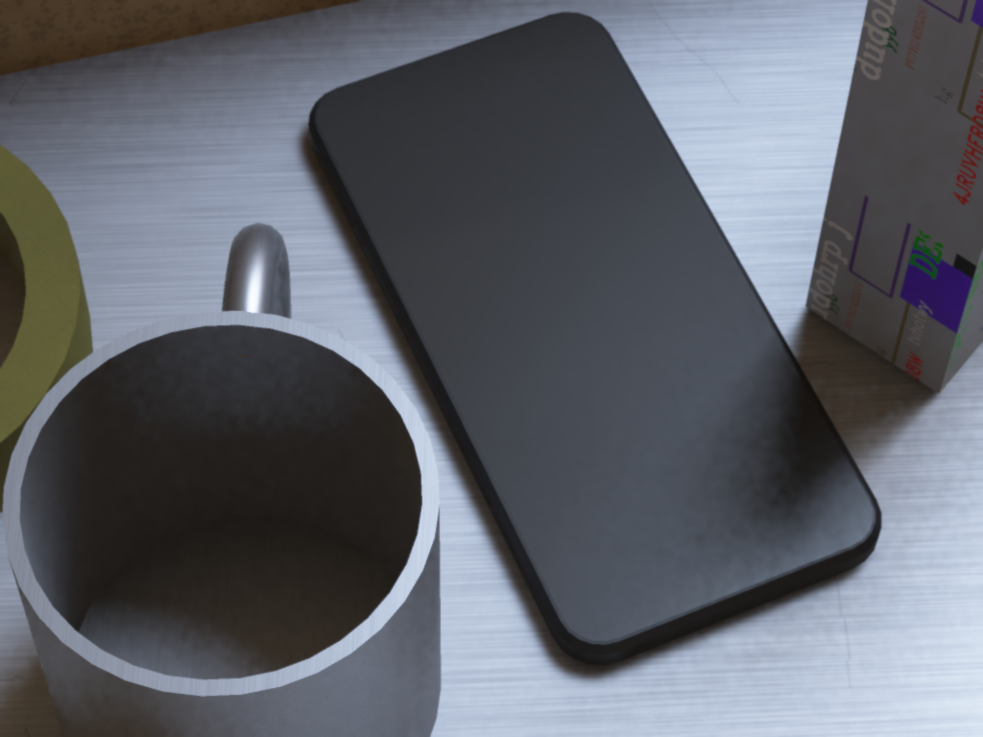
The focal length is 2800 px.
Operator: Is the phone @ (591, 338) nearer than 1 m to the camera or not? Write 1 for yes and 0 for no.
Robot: 1
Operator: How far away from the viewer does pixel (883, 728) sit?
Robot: 0.554 m
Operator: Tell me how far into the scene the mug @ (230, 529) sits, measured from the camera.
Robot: 0.570 m
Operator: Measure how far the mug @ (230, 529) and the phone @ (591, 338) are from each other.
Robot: 0.086 m
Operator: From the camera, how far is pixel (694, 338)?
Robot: 0.590 m
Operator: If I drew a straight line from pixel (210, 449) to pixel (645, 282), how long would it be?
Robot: 0.107 m
